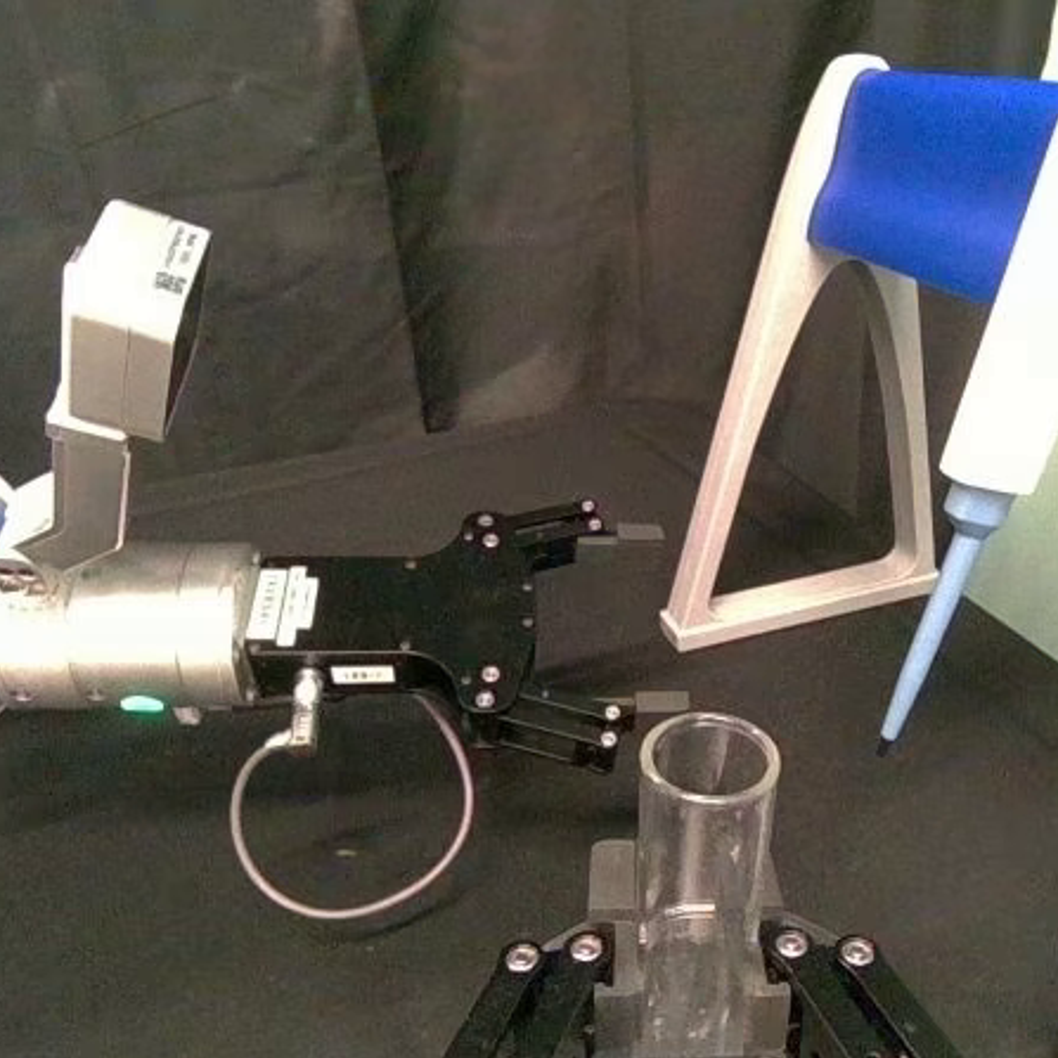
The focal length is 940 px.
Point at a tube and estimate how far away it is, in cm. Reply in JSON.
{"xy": [708, 763], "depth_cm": 14.4}
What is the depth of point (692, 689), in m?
0.469
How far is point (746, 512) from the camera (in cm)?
61.8
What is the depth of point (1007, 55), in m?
0.671
